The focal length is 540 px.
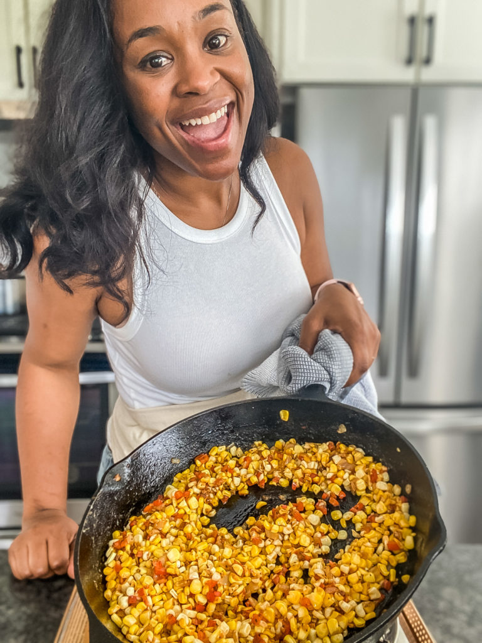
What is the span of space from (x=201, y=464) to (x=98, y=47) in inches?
21.1

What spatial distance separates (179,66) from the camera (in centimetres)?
65

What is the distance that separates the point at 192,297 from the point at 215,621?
44cm

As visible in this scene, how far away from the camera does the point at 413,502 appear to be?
61 cm

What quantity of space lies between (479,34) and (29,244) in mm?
1537

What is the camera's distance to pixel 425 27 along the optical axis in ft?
5.35

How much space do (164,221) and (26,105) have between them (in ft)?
0.90

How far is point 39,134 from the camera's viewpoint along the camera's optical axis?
721 millimetres

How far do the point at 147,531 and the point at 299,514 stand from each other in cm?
19

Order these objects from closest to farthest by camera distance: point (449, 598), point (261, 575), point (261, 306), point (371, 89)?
point (261, 575) → point (449, 598) → point (261, 306) → point (371, 89)

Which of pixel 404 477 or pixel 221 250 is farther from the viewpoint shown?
pixel 221 250

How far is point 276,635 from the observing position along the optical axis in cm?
54

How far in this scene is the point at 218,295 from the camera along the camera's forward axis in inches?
33.0

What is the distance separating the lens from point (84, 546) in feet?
1.84

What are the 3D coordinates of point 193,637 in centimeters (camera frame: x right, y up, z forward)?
(-5, -31, 53)

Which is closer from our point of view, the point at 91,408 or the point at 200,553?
the point at 200,553

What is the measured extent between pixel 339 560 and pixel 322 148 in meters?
1.37

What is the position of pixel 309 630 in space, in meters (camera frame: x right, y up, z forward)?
(0.07, -0.31, 0.54)

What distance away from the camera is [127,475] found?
0.66 meters

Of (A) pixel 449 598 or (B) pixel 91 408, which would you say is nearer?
(A) pixel 449 598

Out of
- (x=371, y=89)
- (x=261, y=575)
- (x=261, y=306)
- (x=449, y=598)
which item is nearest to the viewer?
(x=261, y=575)

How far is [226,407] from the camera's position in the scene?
2.39ft

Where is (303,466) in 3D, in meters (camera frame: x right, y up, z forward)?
(0.08, -0.19, 0.73)
